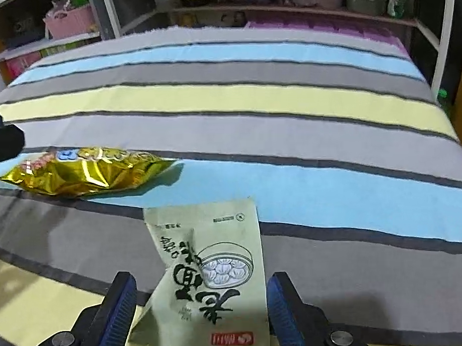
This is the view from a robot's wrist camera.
If a hand at the photo's centre retreats from the yellow snack wrapper, does it go right or left?
=> right
If a cloth were dragged sideways across the view toward the right, which would be the final one it met, the green snack packet at column 205, row 305 or the yellow snack wrapper?
=> the green snack packet
